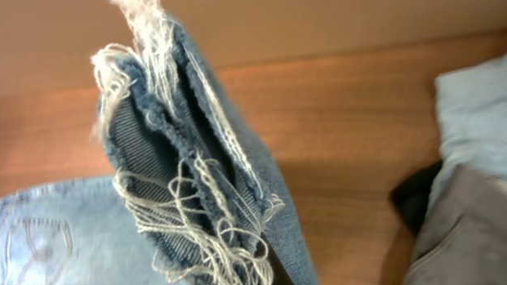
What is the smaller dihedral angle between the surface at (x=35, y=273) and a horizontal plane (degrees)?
0 degrees
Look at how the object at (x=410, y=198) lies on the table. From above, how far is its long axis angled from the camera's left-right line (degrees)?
64 degrees
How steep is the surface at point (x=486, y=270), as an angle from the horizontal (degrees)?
5 degrees
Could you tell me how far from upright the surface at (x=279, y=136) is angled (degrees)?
90 degrees
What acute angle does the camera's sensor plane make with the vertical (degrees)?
65 degrees
